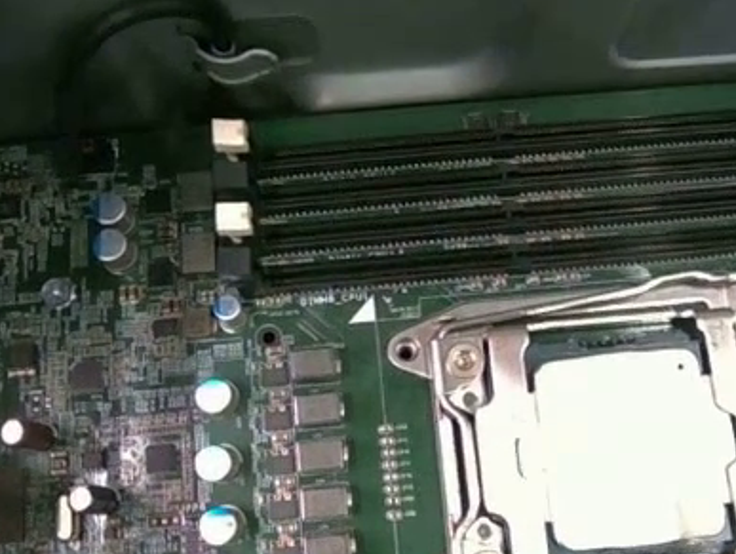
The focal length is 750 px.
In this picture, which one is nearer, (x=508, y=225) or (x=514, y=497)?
(x=514, y=497)

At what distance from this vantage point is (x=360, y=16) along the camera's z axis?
168 mm

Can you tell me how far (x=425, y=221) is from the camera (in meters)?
0.183

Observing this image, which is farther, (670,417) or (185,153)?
(185,153)

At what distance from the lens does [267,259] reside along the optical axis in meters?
0.182

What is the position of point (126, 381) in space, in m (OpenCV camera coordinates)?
(-0.056, 0.025, 0.177)

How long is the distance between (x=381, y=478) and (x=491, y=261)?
57 millimetres

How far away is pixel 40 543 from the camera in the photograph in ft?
0.548

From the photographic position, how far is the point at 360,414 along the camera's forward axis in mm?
173

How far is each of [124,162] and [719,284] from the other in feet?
0.487

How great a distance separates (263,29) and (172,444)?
9.5cm

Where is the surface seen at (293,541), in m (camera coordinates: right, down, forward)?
(-0.017, 0.059, 0.164)

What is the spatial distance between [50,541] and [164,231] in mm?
76

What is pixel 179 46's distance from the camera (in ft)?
0.558

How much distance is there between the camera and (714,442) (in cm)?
16.1

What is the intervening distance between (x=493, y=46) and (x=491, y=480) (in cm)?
10.1

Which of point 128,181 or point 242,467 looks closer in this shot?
point 242,467

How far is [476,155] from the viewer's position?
18.8 cm

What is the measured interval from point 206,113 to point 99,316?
2.23 inches

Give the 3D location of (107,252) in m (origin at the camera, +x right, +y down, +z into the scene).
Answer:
(-0.060, -0.005, 0.178)

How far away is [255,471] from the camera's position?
170 mm
